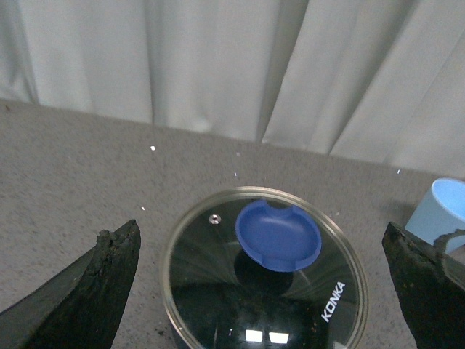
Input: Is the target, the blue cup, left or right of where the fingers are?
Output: right
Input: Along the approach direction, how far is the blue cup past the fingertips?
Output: ~19.9 cm
